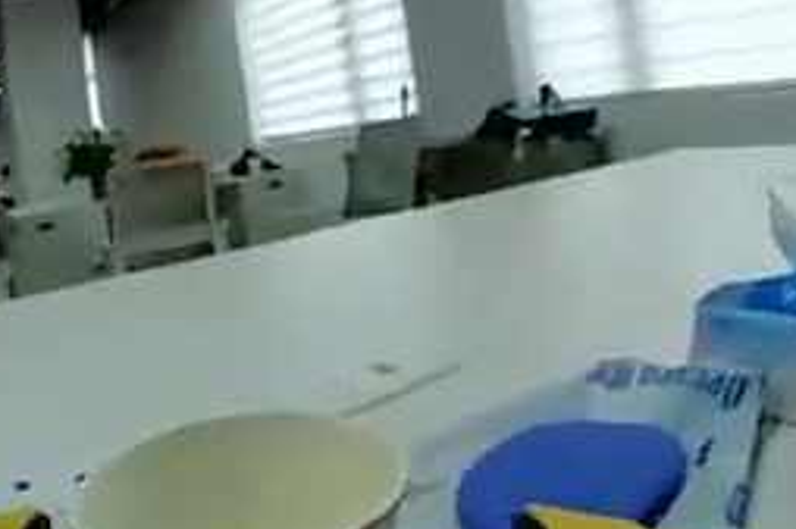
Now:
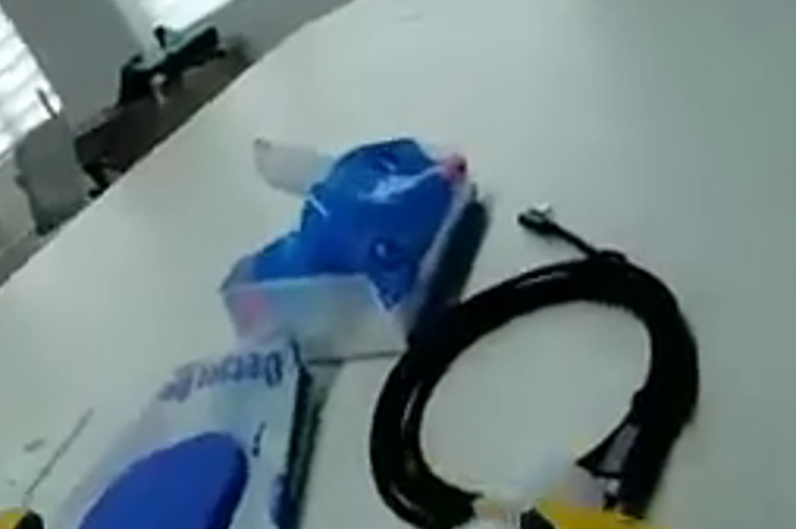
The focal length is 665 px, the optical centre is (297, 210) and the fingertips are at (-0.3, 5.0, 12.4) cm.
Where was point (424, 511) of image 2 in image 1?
out of view
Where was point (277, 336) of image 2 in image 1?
[748, 364]
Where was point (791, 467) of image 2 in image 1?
out of view
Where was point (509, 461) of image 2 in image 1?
out of view
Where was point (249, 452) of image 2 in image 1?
[692, 458]
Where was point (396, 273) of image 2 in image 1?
out of view
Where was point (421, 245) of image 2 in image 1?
out of view
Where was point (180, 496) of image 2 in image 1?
[613, 470]
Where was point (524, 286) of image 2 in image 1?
out of view
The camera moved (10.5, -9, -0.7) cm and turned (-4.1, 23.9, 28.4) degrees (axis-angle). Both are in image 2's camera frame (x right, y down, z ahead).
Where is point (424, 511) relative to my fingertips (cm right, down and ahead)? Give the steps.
Match in image 1: out of view, so can't triangulate
Depth ≈ 20.5 cm
Right of the camera ≈ 4.3 cm
Down from the camera ≈ 10.2 cm
Offset = (right, down, depth) - fingertips = (4.3, 10.2, 20.5) - (-0.3, 5.0, 12.4) = (4.6, 5.2, 8.1) cm
Is that point where the fingertips would close? no
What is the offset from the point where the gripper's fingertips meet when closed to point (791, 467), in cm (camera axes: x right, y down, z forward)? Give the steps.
Match in image 1: out of view, so can't triangulate
Depth ≈ 14.2 cm
Right of the camera ≈ 14.3 cm
Down from the camera ≈ 7.5 cm
Offset = (right, down, depth) - fingertips = (14.3, 7.5, 14.2) - (-0.3, 5.0, 12.4) = (14.6, 2.5, 1.8) cm
Is that point where the fingertips would close? no
